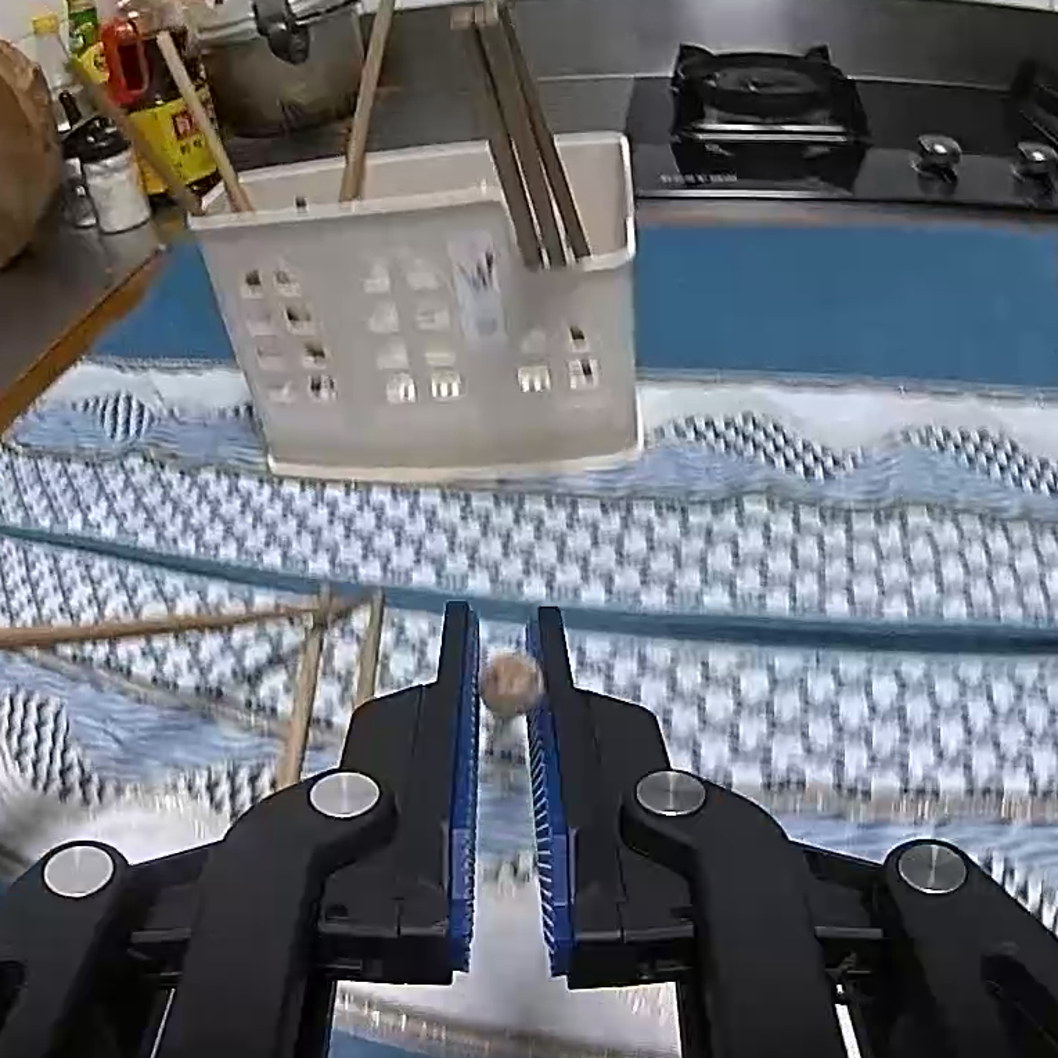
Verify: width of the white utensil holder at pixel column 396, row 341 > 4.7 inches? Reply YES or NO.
YES
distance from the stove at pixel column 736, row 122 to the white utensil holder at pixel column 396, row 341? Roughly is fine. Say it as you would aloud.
Twenty-four inches
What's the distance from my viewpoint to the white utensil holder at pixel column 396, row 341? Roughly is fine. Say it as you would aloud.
Fifteen inches
